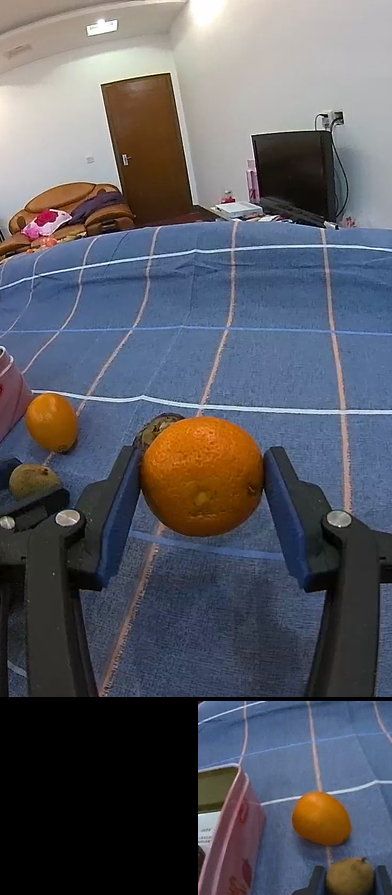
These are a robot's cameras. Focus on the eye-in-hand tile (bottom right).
> what depth is the surface at (214, 757) at
Give it in cm. Tell me briefly.
I'd estimate 26.9 cm.
> I'd like the distance from the camera to the small brownish fruit @ (350, 884). Give it in cm. Tell me briefly.
The small brownish fruit @ (350, 884) sits about 9.6 cm away.
> In terms of distance to the camera, which is greater: the surface at (261, 885) or the surface at (347, 719)? Tell me briefly.
The farther one is the surface at (347, 719).
